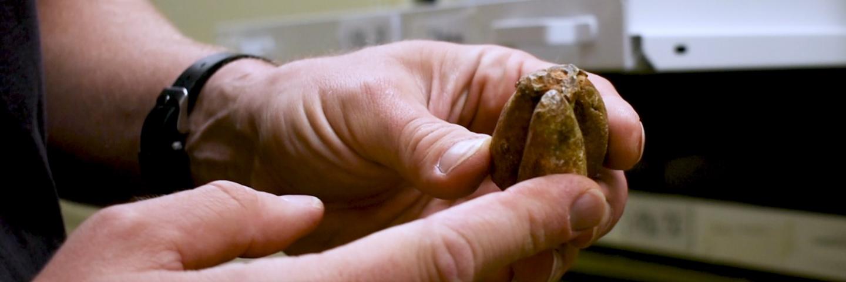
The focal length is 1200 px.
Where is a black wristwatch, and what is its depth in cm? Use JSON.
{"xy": [173, 127], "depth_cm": 49.4}
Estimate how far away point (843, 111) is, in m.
0.571
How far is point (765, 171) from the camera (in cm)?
60.3
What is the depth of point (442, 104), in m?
0.458
